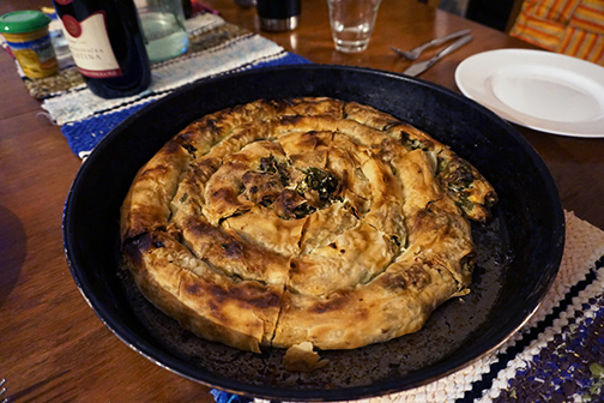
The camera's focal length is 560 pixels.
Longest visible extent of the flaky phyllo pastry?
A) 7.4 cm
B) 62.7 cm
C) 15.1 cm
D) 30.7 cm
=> D
